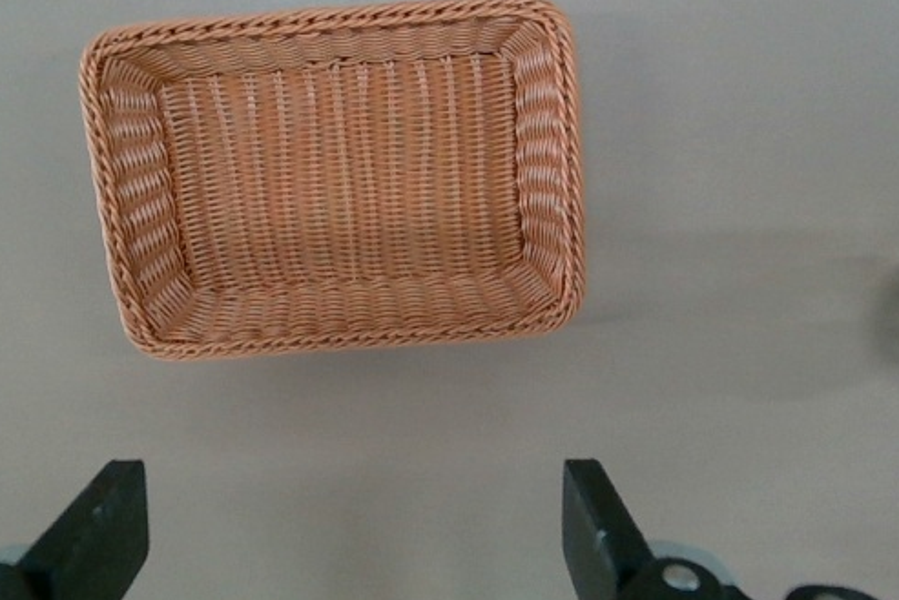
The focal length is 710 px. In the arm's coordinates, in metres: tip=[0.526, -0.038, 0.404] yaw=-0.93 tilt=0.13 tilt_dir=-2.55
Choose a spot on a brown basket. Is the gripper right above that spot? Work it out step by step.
Brown basket: pixel (332, 179)
Where the gripper would land: (391, 177)
Error right in the image ≈ -0.046 m
Error up in the image ≈ -0.001 m
Image right, in the arm's axes = (cos(yaw), sin(yaw)) = (cos(-0.93), sin(-0.93)) = (0.598, -0.802)
Image up, in the arm's axes = (-sin(yaw), cos(yaw)) = (0.802, 0.598)
Move = error right × image right + error up × image up = -0.046 × (0.598, -0.802) + (-0.001) × (0.802, 0.598) = (-0.028, 0.036) m
Target = tip + move = (0.526, -0.038) + (-0.028, 0.036) = (0.498, -0.002) m
Distance to move = √((-0.028)² + 0.036²) = 0.046 m
Lined up (within 0.02 m)? 0.046 ≥ 0.02, so no
